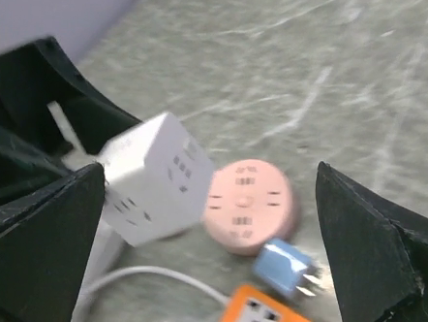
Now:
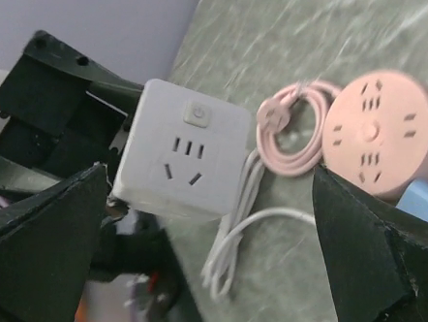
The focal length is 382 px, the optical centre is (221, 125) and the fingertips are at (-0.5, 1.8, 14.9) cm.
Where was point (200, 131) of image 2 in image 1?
[190, 160]
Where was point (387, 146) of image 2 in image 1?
[257, 212]
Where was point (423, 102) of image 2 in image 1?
[284, 183]
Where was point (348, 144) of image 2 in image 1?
[225, 208]
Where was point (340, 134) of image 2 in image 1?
[219, 201]
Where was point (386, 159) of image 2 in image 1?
[256, 221]
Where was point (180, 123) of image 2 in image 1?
[181, 149]
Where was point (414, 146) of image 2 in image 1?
[277, 213]
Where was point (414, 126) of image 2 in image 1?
[278, 199]
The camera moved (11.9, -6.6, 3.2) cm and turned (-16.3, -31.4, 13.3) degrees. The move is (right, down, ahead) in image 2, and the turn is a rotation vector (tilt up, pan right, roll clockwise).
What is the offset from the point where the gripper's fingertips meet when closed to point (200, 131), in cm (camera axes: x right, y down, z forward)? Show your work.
In image 1: (190, 160)
Lens distortion: small
Corrected for the turn = (190, 160) rotated by (16.3, 31.4, -13.3) degrees = (411, 26)
Disparity in x = 411 − 200 = 211 px
Pixels from centre = 411 − 221 = 190 px
Depth = (focal length × move right − pixels from centre × move ahead) ÷ disparity = (382 × 11.9 − 190 × 3.2) ÷ 211 = (4545.8 − 608) ÷ 211 = 3937.8 ÷ 211 = 18.7 cm
Right of the camera = (x − centre x) × depth ÷ focal length = (200 − 221) × 18.7 ÷ 382 = -1.0 cm
Down from the camera = (y − centre y) × depth ÷ focal length = (131 − 125) × 18.7 ÷ 382 = 0.3 cm
From the fingertips = (right, down, depth) − fingertips = (-1.0, 0.3, 18.7) − (-0.5, 1.8, 14.9) = (-0.5, -1.5, 3.8) cm
Between the fingers? no
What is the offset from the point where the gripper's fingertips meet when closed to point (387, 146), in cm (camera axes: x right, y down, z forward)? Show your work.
In image 1: (257, 212)
Lens distortion: small
Corrected for the turn = (257, 212) rotated by (16.3, 31.4, -13.3) degrees = (514, 66)
Disparity in x = 514 − 387 = 127 px
Pixels from centre = 514 − 221 = 293 px
Depth = (focal length × move right − pixels from centre × move ahead) ÷ disparity = (382 × 11.9 − 293 × 3.2) ÷ 127 = (4545.8 − 937.6) ÷ 127 = 3608.2 ÷ 127 = 28.4 cm
Right of the camera ≈ 12.5 cm
Down from the camera ≈ 1.6 cm
From the fingertips = (right, down, depth) − fingertips = (12.5, 1.6, 28.4) − (-0.5, 1.8, 14.9) = (13.0, -0.2, 13.5) cm
Between the fingers? no
